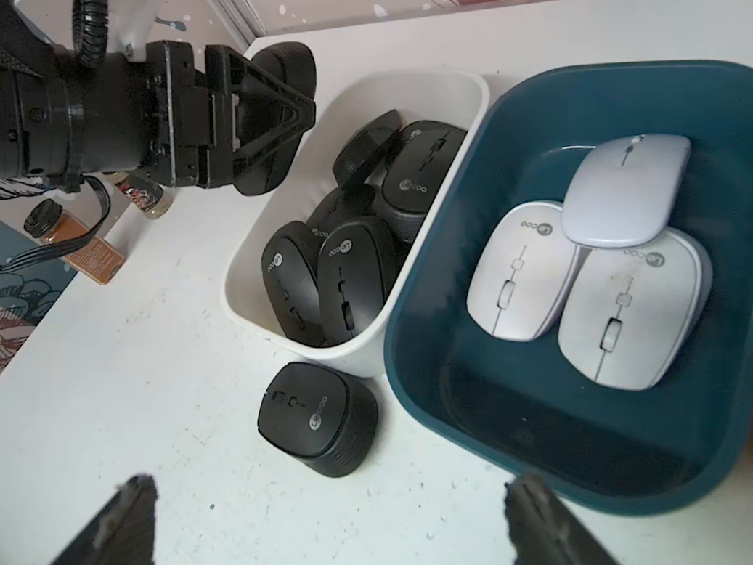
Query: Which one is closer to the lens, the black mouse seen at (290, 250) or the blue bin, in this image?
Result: the blue bin
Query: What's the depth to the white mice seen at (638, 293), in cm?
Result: approximately 26.3 centimeters
